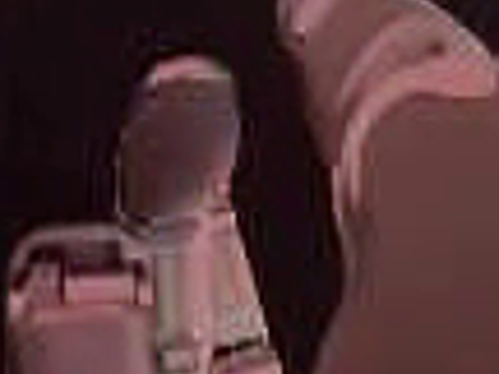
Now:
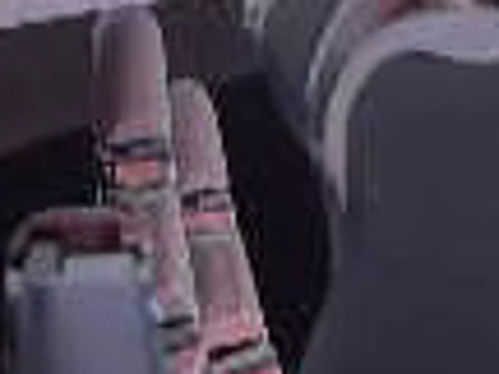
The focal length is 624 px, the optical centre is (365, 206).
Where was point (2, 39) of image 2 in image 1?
out of view
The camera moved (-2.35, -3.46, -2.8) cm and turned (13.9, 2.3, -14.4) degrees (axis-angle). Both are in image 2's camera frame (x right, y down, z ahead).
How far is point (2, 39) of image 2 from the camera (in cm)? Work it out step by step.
Same point in image 1: out of view, so can't triangulate
Estimated depth ≈ 22.2 cm
